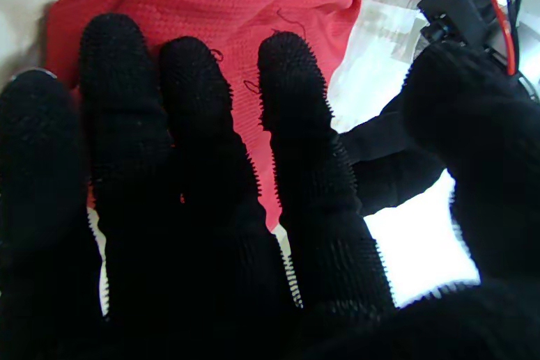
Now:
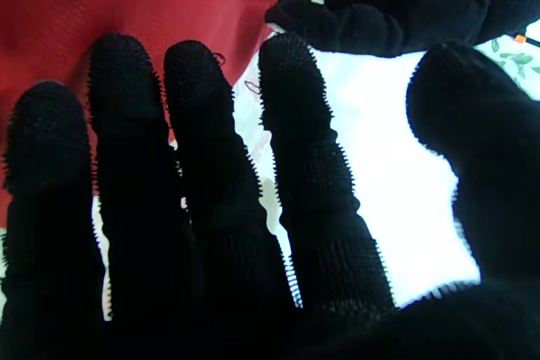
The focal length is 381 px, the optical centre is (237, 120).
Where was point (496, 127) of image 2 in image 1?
on the gripper
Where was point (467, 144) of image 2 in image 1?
on the gripper
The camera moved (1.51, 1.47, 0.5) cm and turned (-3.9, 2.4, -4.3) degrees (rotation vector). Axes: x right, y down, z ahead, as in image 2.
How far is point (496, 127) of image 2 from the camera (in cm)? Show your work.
Same point in image 1: it moves with the camera, so can't triangulate
Estimated depth ≈ 6.4 cm
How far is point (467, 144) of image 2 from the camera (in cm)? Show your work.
Same point in image 1: it moves with the camera, so can't triangulate
Estimated depth ≈ 6.8 cm
